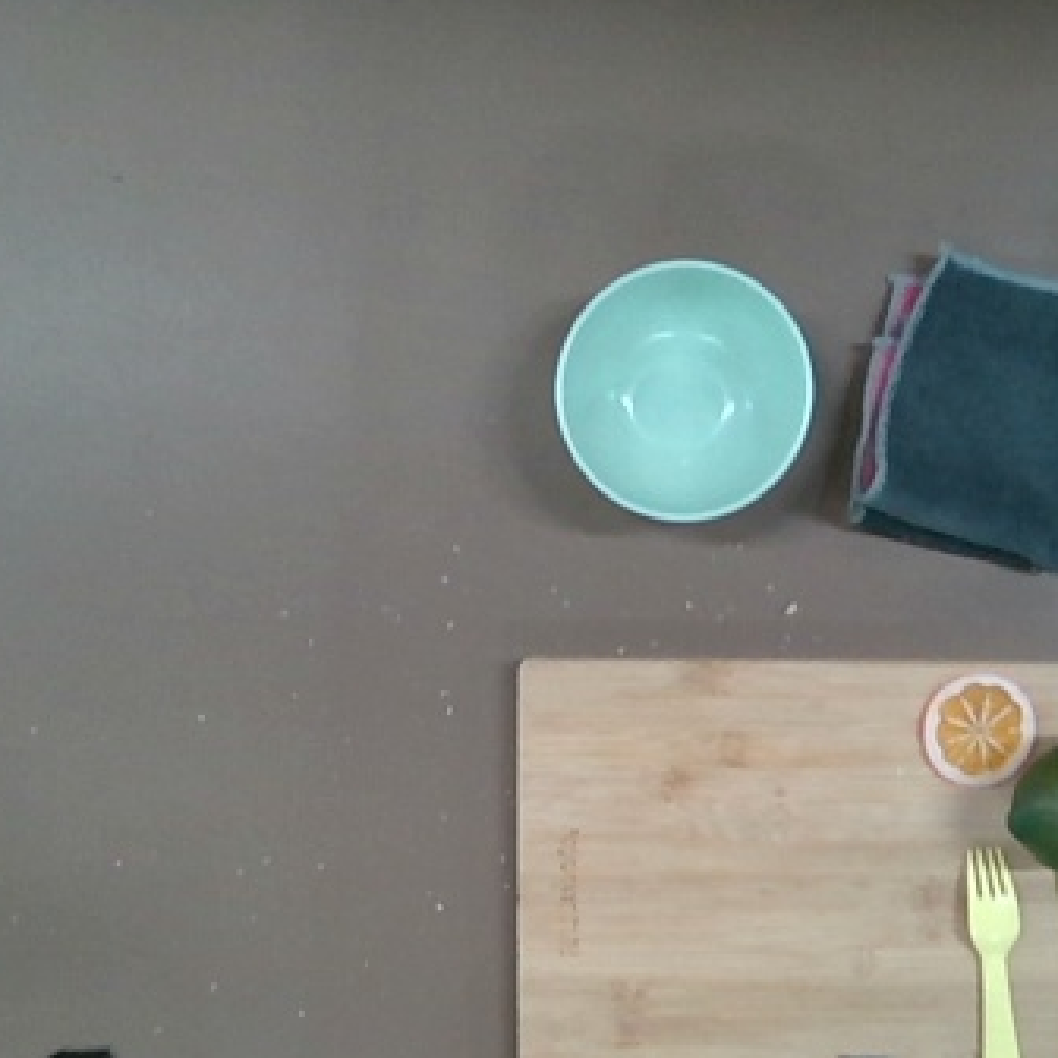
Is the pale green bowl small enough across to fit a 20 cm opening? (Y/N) Y.
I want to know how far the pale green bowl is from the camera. Approx. 60.5 cm.
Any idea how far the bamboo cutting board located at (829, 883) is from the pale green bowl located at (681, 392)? Approx. 26.1 cm.
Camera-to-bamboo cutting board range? Approx. 62.8 cm.
